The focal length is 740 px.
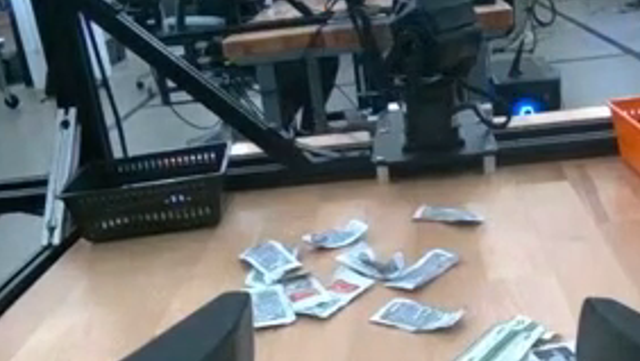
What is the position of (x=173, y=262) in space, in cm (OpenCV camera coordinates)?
(-12.3, 7.0, 62.7)

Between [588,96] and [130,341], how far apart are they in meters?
2.803

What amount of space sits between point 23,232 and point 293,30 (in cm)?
123.6

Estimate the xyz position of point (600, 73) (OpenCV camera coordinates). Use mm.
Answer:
(1281, -484, 3341)

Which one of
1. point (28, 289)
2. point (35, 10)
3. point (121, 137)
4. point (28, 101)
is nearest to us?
point (28, 289)

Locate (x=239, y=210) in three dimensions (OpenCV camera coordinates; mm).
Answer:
(-78, 30, 732)

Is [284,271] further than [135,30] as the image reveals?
No

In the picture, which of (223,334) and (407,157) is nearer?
(223,334)

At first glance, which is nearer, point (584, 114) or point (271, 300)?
point (271, 300)

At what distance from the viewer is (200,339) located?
88mm

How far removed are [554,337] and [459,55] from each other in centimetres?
36.0

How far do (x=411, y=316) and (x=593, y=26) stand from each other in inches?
160.77

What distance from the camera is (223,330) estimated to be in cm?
9.1

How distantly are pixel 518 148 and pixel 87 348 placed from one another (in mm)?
459

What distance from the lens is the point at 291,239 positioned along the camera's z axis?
63.7 centimetres

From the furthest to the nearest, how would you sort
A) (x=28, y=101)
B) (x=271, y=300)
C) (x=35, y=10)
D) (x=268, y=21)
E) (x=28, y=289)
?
1. (x=28, y=101)
2. (x=268, y=21)
3. (x=35, y=10)
4. (x=28, y=289)
5. (x=271, y=300)

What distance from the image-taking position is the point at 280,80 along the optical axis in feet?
7.225

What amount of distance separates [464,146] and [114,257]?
0.357 m

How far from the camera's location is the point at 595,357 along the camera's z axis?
0.098 m

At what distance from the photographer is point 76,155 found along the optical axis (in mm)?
754

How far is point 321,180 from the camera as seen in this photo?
0.782 metres

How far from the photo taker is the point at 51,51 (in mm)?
755

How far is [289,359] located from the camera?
17.82 inches
